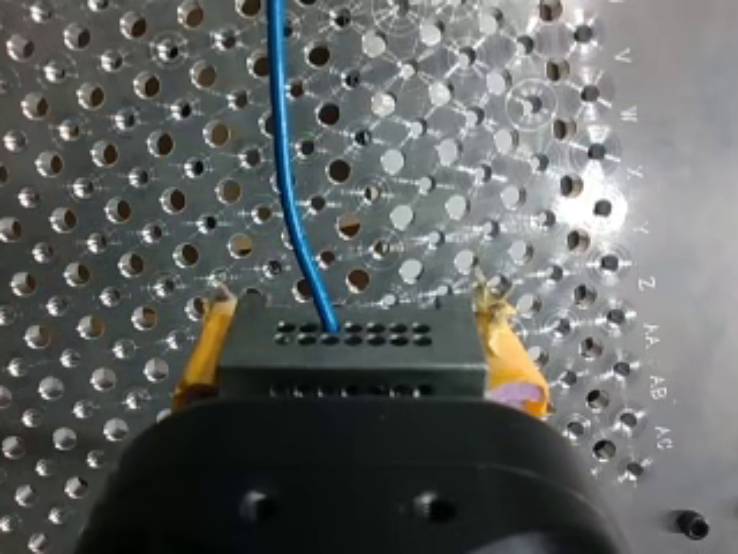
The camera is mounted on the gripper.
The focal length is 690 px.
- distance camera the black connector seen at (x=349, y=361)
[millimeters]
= 104
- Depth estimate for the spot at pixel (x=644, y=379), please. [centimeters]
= 26.0
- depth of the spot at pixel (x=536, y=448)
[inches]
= 3.2
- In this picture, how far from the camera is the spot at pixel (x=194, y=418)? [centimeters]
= 8.4
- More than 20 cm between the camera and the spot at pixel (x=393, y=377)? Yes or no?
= no
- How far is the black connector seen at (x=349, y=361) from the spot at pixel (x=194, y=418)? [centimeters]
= 2.8
